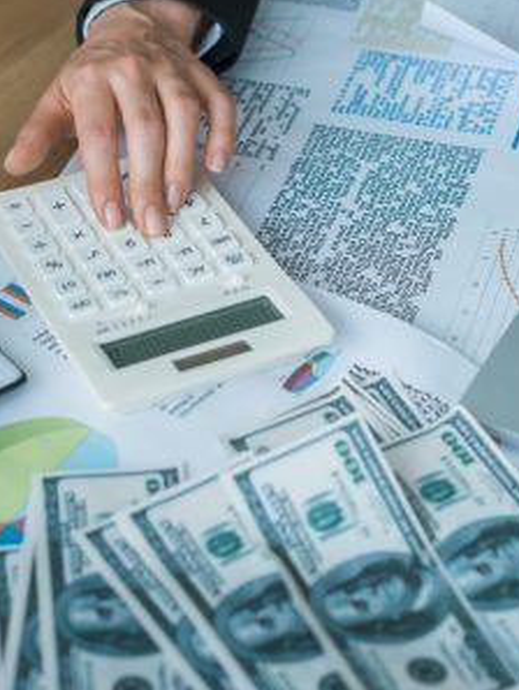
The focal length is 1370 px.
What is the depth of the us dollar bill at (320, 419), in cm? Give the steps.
Edge pixels: (225, 445), (386, 424)
Actual size ≈ 8.2 cm
Size in the image = sqrt((386 - 225)^2 + (445 - 424)^2) = 162 px
Depth = focal length * actual size / size in the image = 1370 * 8.2 / 162 = 69.3 cm
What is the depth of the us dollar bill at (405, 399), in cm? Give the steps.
Edge pixels: (348, 373), (435, 421)
Actual size ≈ 5.2 cm
Size in the image = sqrt((435 - 348)^2 + (421 - 373)^2) = 99 px
Depth = focal length * actual size / size in the image = 1370 * 5.2 / 99 = 72.0 cm
